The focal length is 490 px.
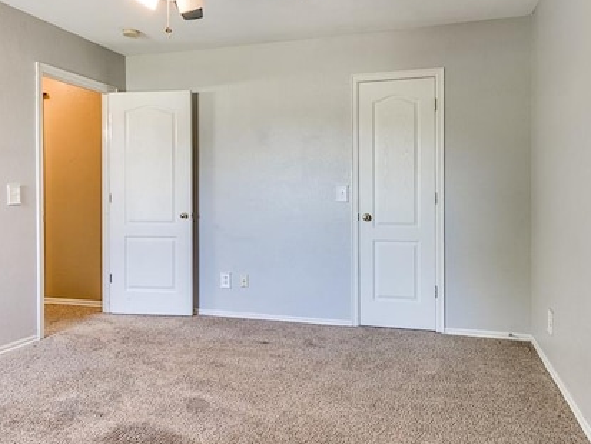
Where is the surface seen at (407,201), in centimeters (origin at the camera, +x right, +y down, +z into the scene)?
(86, -17, 395)

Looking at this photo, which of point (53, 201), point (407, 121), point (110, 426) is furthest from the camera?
point (53, 201)

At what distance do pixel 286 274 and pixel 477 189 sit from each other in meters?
1.62

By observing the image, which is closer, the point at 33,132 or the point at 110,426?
the point at 110,426

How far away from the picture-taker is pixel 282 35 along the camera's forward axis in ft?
12.8

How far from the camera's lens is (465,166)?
384cm

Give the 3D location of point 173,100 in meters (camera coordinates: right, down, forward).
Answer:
(-1.06, -1.05, 4.13)

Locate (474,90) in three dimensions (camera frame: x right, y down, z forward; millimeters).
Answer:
(1318, -984, 3814)

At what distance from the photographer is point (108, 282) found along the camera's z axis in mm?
4274

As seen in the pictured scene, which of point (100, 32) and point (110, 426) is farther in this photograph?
point (100, 32)

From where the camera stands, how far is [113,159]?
4208 mm

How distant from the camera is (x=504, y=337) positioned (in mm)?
3822

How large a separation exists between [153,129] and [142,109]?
212 mm

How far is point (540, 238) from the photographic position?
3.40m

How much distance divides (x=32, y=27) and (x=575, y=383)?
3944 mm

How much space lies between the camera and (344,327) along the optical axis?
4009 millimetres

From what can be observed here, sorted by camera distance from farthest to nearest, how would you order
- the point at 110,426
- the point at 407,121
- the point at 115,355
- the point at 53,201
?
1. the point at 53,201
2. the point at 407,121
3. the point at 115,355
4. the point at 110,426

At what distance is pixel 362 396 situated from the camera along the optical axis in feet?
8.73

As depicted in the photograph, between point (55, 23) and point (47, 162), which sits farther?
point (47, 162)

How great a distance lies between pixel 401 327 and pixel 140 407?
227 centimetres

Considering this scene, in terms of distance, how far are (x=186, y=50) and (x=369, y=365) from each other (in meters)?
3.05

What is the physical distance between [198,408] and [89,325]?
188cm

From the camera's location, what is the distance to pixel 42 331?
3.45 metres
